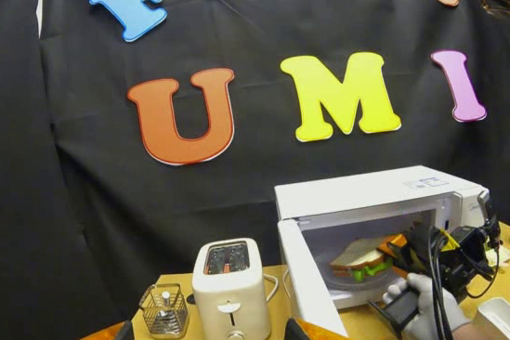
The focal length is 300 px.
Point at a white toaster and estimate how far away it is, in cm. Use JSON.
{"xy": [228, 270], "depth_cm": 48.1}
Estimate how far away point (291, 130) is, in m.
0.812
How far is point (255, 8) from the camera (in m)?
0.735
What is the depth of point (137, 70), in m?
0.776
